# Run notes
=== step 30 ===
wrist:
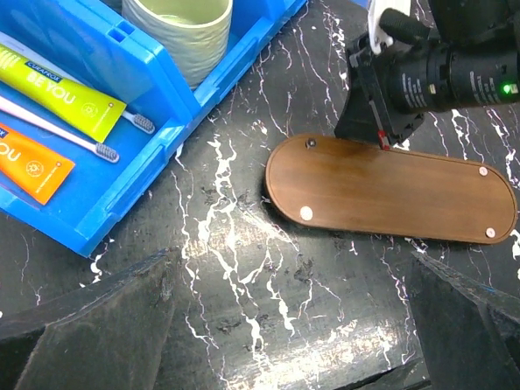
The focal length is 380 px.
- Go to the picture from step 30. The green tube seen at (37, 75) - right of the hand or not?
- no
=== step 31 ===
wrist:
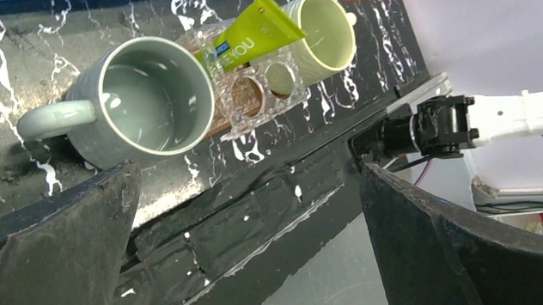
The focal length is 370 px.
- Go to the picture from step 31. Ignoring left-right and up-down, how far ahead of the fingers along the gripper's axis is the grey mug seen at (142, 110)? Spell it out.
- fifteen centimetres
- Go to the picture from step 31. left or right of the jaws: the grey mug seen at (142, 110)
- left
